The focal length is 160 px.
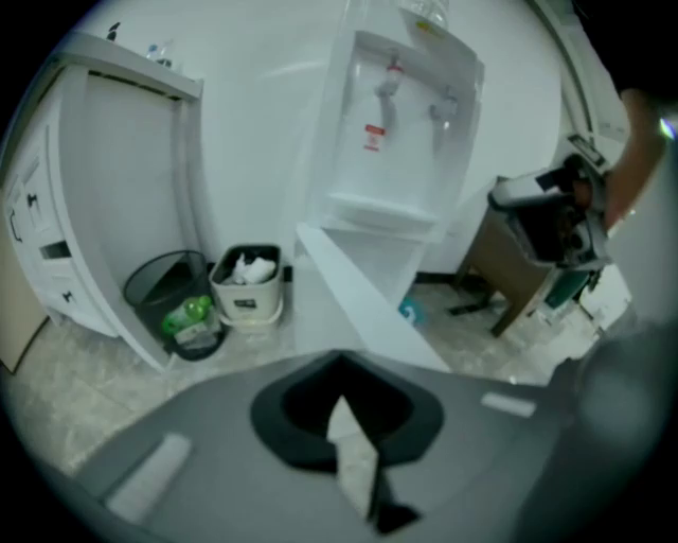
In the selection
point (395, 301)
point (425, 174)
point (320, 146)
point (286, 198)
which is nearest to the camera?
point (320, 146)

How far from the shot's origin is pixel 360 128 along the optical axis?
21.3 cm

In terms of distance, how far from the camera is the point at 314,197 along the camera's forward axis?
9.63 inches

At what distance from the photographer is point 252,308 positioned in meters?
0.419

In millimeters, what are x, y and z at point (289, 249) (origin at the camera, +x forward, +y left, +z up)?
(658, 211, 90)

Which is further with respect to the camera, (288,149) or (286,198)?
(286,198)

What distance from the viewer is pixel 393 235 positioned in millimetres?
306

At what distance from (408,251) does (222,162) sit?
2.150 feet

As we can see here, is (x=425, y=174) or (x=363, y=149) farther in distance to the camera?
(x=425, y=174)

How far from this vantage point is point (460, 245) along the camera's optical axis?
0.836 m

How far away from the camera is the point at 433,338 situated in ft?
2.020

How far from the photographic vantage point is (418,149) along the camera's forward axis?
0.240m

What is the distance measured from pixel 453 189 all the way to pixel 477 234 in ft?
2.769

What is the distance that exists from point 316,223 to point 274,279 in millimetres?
225

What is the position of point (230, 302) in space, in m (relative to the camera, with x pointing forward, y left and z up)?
(0.389, 0.302, -0.088)

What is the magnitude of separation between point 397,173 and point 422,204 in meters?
0.088

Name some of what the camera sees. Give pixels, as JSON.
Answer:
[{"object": "door", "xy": [360, 301]}]

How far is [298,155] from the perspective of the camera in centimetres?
45.7
